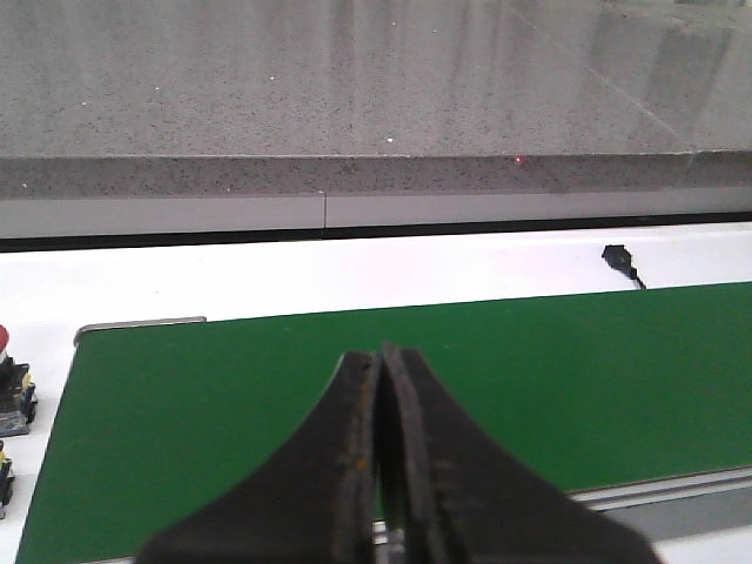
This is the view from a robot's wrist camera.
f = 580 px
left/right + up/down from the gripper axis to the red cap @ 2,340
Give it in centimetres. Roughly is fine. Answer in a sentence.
The gripper should go 22 cm to the left and 10 cm down.
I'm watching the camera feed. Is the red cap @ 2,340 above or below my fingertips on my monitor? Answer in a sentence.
The red cap @ 2,340 appears above the fingertips in the image.
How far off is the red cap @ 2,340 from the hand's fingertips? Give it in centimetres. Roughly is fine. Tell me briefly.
Around 33 cm to the red cap @ 2,340.
